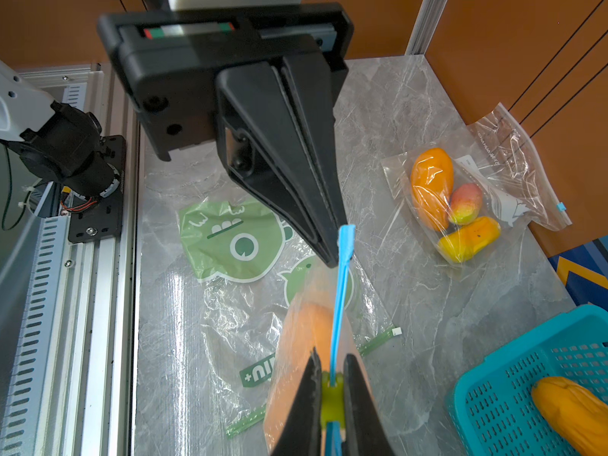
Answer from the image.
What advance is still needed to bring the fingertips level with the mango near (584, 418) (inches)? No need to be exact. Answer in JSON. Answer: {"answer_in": 5}
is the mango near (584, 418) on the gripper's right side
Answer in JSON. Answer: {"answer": true}
